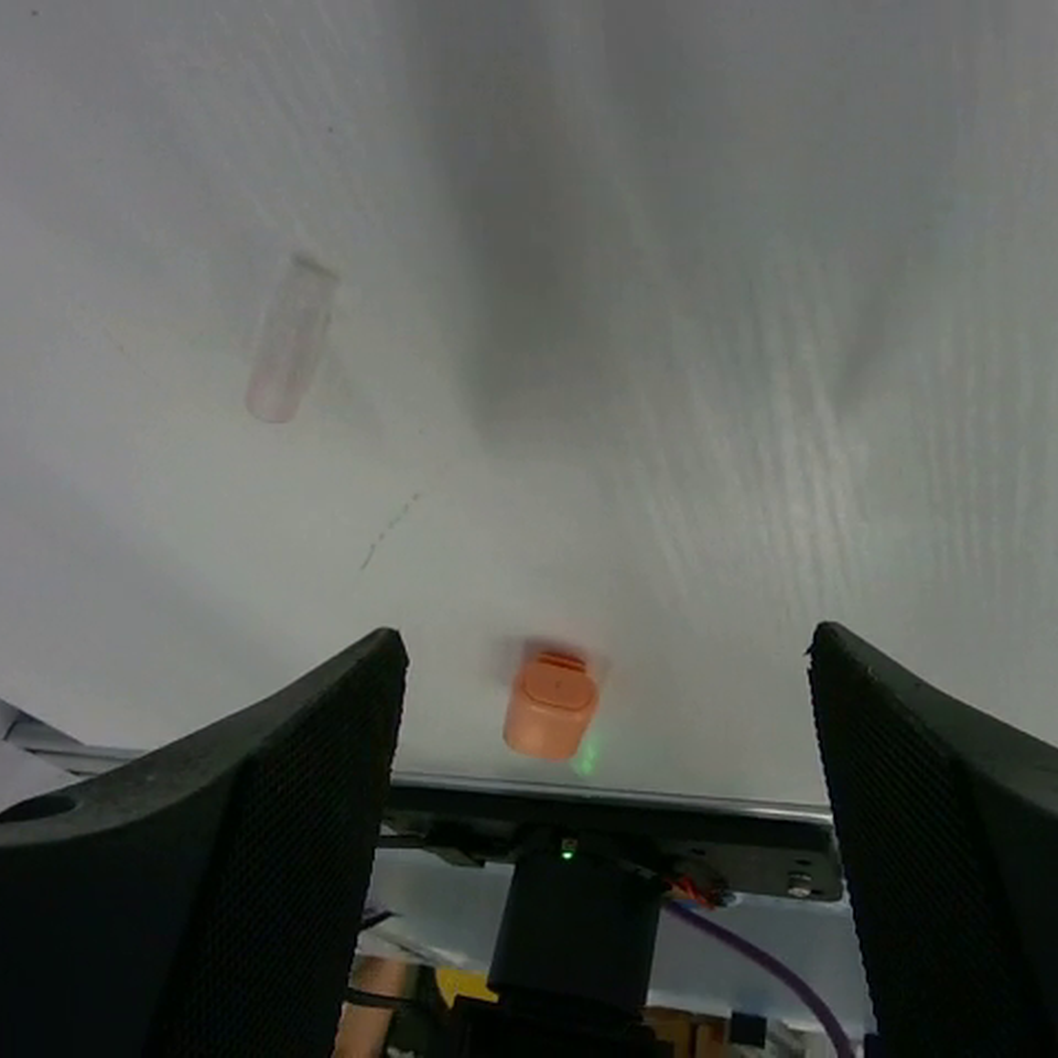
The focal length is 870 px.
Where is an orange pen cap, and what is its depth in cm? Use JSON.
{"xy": [549, 702], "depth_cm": 23.1}
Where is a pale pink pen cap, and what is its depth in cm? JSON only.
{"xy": [292, 366], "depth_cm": 16.1}
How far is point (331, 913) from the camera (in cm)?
10.9
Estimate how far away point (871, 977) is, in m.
0.11
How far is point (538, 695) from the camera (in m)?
0.23
